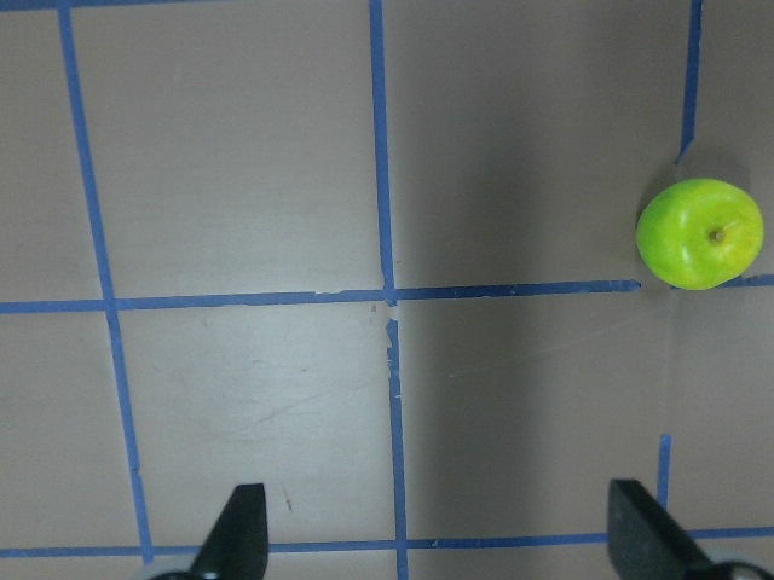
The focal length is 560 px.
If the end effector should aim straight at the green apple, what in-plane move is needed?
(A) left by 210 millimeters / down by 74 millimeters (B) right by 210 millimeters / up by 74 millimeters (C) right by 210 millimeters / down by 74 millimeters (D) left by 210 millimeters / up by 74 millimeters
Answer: (B)
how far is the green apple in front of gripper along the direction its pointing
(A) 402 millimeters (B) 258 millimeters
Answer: (B)
